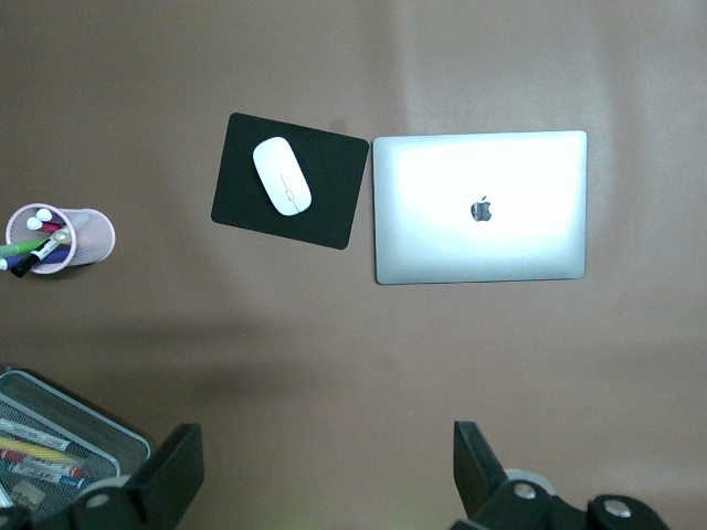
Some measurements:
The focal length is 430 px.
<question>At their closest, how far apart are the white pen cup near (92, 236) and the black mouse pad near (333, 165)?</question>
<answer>14.7cm</answer>
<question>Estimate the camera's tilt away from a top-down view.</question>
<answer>6°</answer>
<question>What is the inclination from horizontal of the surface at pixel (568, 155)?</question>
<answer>1°</answer>
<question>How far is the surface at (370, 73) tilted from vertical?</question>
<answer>90°</answer>
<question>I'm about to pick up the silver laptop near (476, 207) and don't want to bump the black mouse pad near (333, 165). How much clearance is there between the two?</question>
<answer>1.0cm</answer>
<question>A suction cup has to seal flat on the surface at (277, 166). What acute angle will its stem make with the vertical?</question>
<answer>7°</answer>
